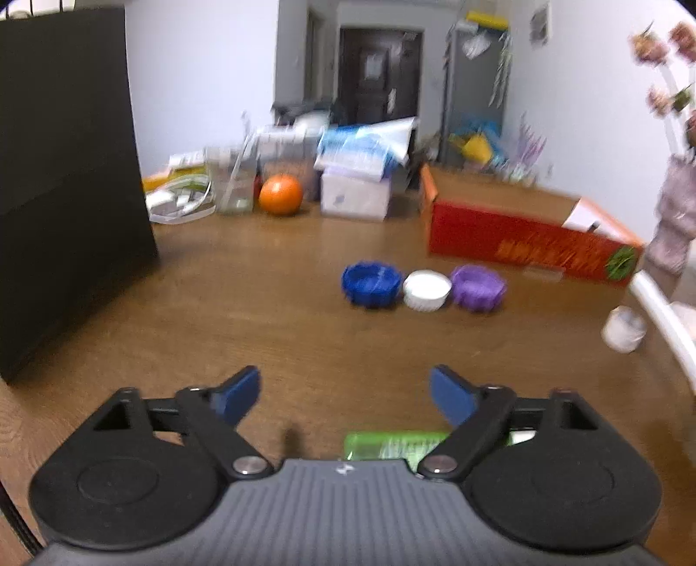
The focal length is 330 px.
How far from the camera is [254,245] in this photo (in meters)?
0.387

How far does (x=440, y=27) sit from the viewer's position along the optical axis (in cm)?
326.2

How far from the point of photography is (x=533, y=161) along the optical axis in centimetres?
181.5

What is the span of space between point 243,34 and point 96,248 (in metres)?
2.764

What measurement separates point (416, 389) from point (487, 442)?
0.146 metres

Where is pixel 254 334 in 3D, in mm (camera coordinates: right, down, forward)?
(-73, 35, 252)

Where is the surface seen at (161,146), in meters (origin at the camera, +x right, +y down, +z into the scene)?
(-1.808, -1.408, 2.584)

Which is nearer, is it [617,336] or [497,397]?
[497,397]

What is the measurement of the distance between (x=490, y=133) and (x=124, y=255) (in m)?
2.591

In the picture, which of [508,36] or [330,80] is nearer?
[508,36]

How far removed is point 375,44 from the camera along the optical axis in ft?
11.784

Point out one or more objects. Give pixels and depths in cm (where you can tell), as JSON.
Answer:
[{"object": "green bottle", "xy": [392, 444]}, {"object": "bench", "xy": [261, 305], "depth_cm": 28.4}]

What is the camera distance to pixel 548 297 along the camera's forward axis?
1.034ft

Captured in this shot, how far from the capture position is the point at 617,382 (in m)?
0.204

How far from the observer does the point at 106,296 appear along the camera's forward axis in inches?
11.06

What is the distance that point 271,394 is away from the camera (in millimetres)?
202

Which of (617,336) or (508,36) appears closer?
(617,336)

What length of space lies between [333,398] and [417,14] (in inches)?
196.34
